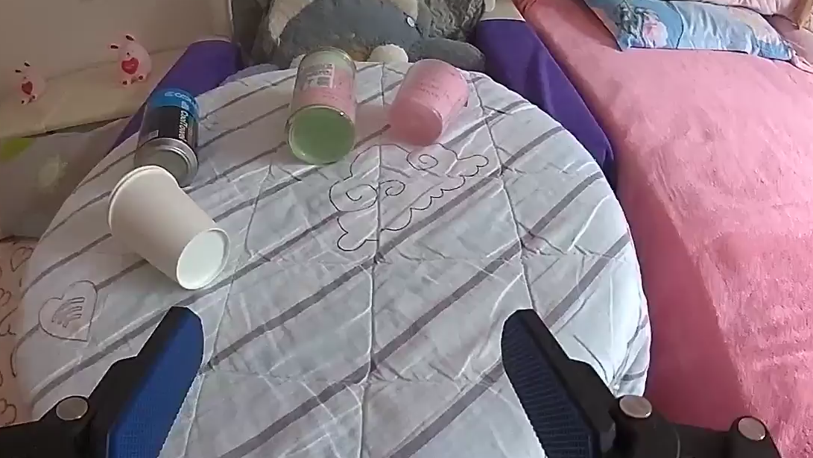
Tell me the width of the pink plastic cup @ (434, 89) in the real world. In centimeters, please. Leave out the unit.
5.5
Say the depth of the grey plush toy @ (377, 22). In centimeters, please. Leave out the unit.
98.4
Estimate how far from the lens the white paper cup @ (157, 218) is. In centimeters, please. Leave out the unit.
32.1
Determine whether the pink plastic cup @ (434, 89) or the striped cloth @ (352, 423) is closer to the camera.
striped cloth
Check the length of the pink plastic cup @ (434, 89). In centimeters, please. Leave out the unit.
8.7
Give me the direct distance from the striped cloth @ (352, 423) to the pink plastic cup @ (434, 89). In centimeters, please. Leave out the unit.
29.4
